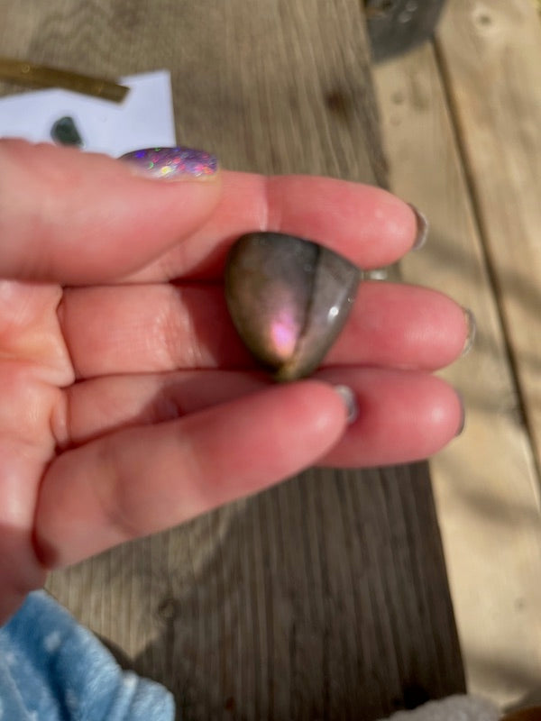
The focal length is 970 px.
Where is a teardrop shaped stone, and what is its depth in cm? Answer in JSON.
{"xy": [288, 299], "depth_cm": 16.7}
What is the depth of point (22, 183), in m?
0.157
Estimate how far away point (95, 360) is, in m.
0.179
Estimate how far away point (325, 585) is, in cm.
17.0
